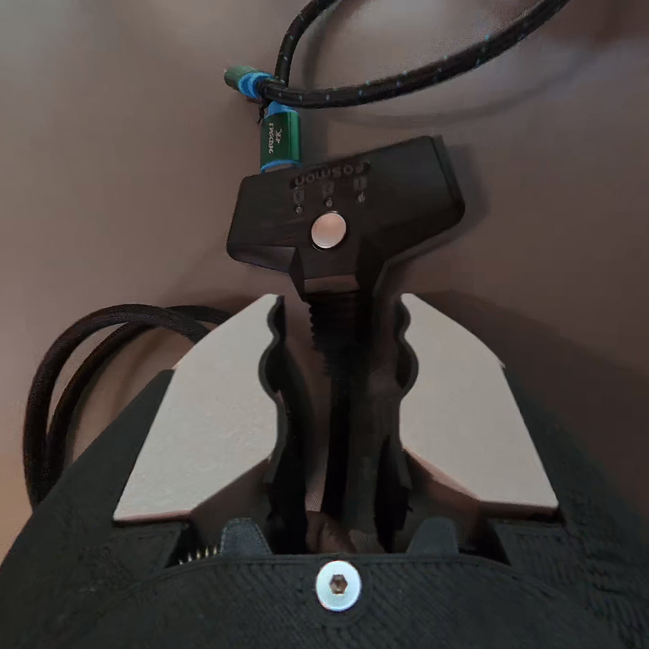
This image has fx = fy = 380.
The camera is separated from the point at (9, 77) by 29 centimetres.
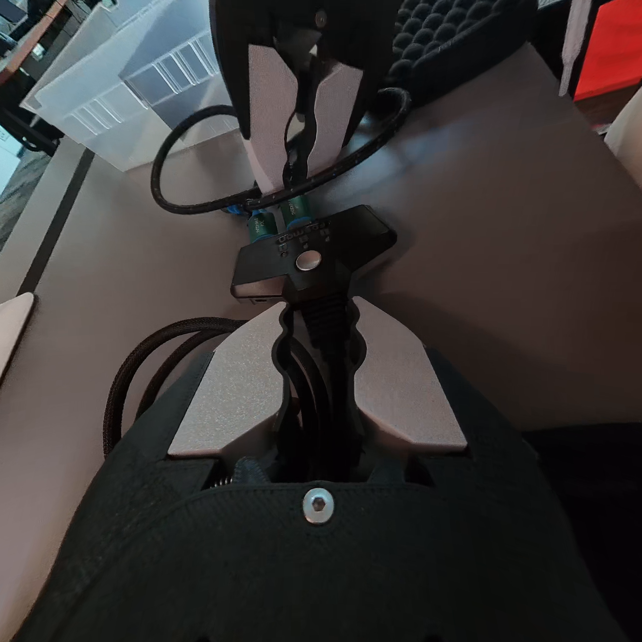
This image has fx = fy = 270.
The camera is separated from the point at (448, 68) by 18 centimetres.
